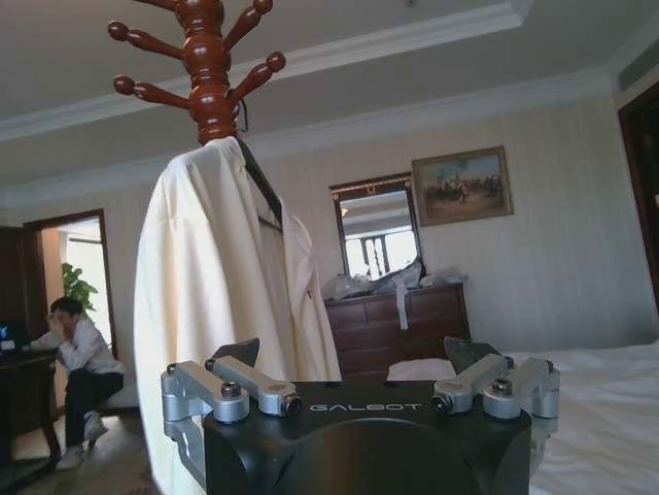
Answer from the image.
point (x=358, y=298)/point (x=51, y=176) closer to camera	point (x=358, y=298)
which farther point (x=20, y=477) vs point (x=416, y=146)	point (x=416, y=146)
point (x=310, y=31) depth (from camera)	2.62 metres
